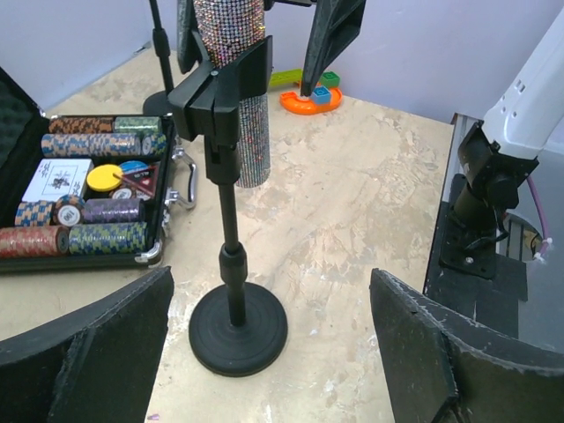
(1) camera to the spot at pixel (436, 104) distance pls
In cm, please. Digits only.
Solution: 75.6
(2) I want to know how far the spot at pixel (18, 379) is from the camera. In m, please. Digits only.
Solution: 0.064
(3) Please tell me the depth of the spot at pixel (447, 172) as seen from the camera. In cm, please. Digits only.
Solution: 63.9
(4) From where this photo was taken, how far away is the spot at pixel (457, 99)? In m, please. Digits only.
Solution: 0.732
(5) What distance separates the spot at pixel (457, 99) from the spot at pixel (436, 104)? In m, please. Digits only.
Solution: 0.041
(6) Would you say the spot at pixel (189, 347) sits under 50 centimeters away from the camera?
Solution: Yes.
